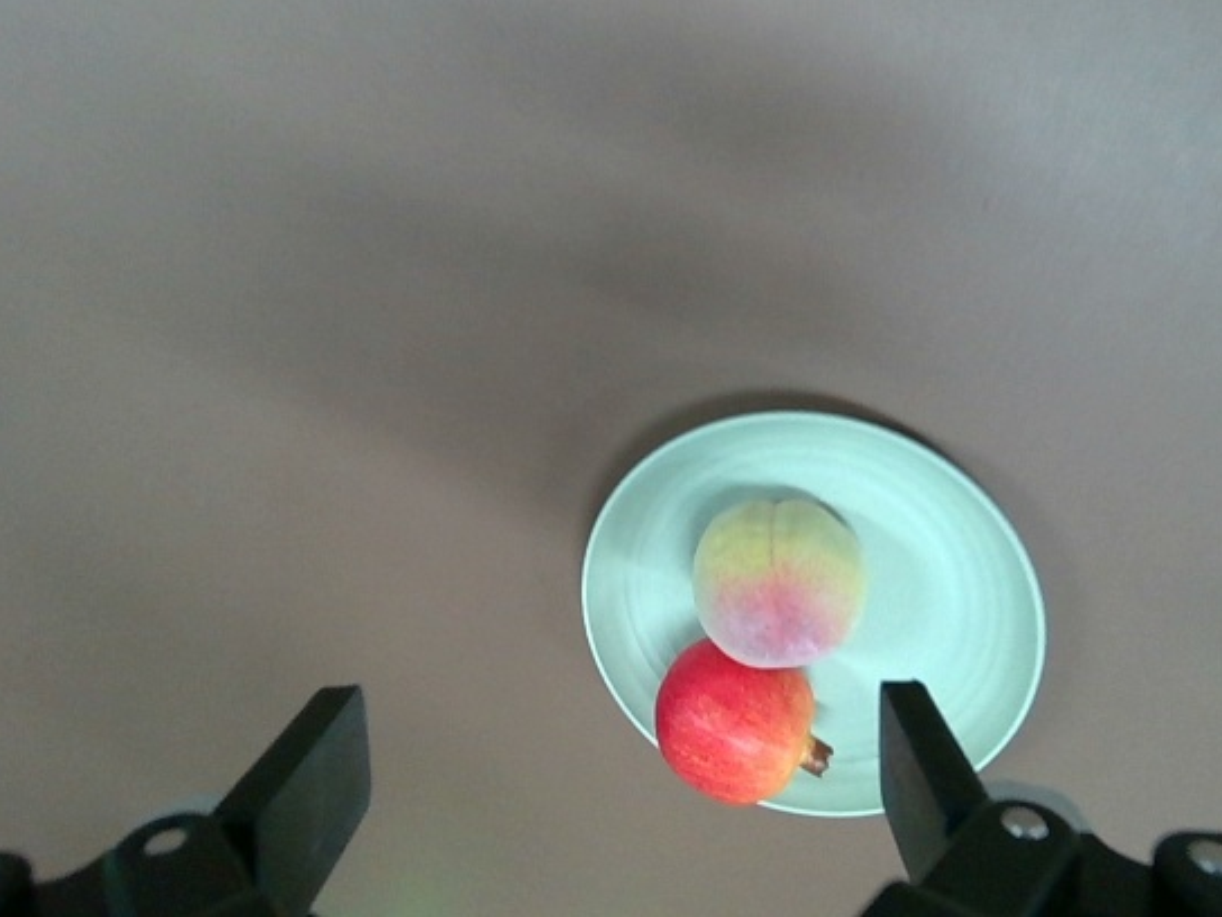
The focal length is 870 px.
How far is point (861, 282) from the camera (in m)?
0.39
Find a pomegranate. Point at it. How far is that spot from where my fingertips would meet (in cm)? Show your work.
Where the fingertips would meet: pixel (624, 697), depth ≈ 16.4 cm
Pomegranate: pixel (733, 720), depth ≈ 40.4 cm
Forward = object depth - fingertip depth = 40.4 - 16.4 = 24.0 cm
Right of the fingertips ≈ 3.5 cm
Down from the fingertips ≈ 9.8 cm
Distance = √(forward² + right² + down²) = √(24.0² + 3.5² + 9.8²) = 26.2 cm
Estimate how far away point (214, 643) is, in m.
0.56
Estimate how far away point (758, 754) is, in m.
0.40
